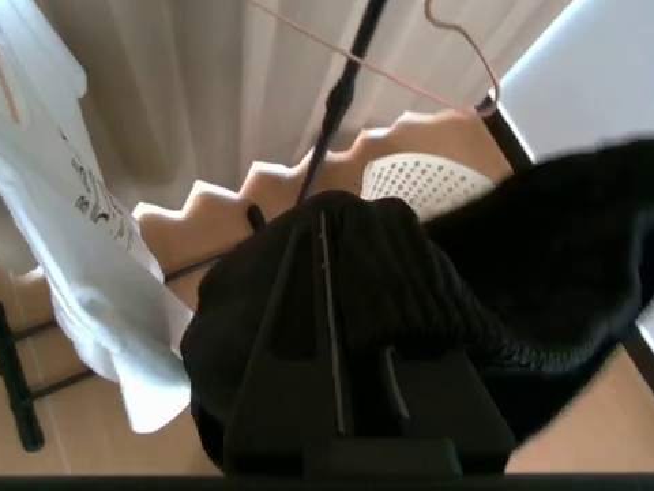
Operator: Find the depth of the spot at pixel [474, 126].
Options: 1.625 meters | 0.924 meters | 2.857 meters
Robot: 1.625 meters
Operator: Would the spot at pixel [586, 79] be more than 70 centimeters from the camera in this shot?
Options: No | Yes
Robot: Yes
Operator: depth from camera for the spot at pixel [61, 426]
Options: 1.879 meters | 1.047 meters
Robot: 1.047 meters
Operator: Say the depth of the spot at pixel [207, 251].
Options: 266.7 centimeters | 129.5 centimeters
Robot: 129.5 centimeters
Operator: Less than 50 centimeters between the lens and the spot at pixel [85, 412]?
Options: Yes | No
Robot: No
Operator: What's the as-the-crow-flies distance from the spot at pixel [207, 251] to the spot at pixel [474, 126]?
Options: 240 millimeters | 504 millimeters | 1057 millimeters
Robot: 1057 millimeters
